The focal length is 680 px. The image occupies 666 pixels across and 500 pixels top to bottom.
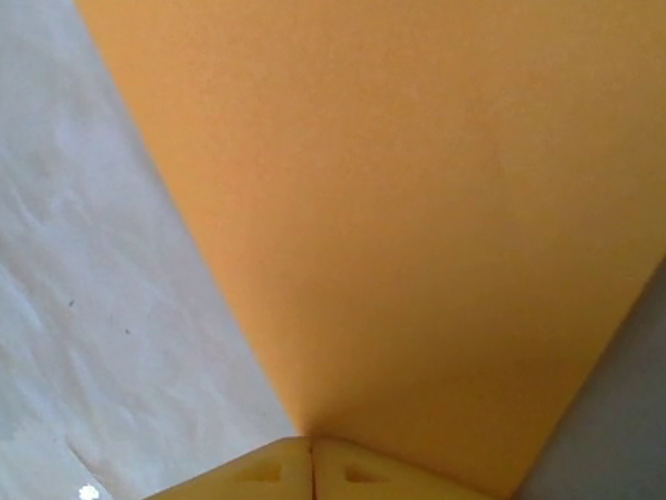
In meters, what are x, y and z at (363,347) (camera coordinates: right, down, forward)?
(0.003, 0.011, 0.079)

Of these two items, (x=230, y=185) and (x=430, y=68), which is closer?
(x=430, y=68)

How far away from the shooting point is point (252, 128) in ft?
0.26

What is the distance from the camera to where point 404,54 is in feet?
0.21

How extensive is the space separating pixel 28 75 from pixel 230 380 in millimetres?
60

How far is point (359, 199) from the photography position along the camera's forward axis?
0.07 metres

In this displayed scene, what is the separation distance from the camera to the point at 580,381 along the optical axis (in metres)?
0.07

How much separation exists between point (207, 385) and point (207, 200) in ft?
0.11

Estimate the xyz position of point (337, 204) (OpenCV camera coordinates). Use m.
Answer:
(0.000, -0.005, 0.074)

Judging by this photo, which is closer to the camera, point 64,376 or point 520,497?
point 520,497

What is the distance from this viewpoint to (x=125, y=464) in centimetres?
13.1

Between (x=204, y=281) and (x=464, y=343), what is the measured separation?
0.04 metres

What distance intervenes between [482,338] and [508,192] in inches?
0.63

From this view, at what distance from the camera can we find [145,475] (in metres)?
0.13

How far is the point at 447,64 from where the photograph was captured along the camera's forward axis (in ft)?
0.20

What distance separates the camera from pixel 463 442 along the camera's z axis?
7.6 centimetres

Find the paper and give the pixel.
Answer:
[446, 142]

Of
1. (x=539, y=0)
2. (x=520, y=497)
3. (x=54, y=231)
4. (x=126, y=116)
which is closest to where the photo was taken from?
(x=539, y=0)
